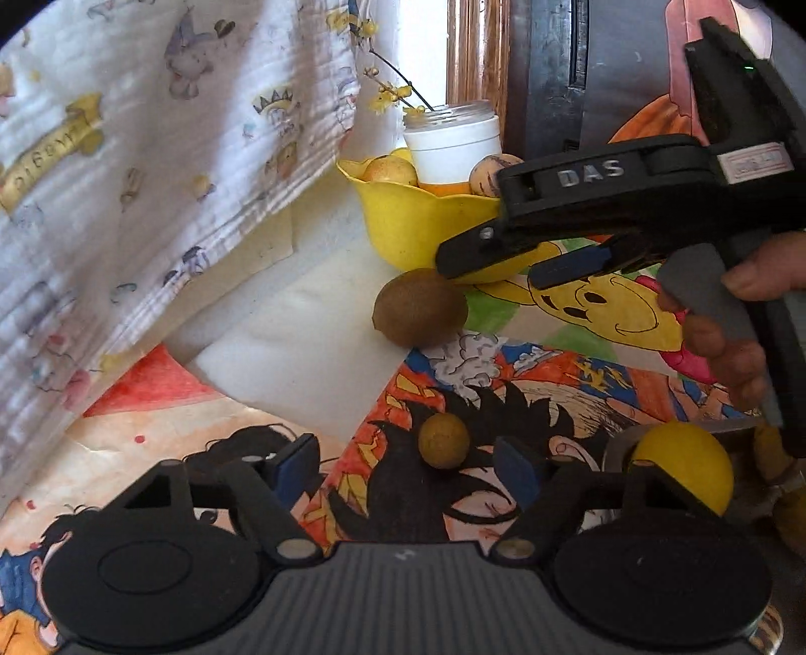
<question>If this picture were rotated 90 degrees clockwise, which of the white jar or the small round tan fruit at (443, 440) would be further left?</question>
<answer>the small round tan fruit</answer>
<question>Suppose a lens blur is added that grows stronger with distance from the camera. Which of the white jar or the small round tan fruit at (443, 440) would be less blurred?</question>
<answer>the small round tan fruit</answer>
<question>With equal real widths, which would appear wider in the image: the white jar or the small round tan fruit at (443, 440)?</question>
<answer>the small round tan fruit</answer>
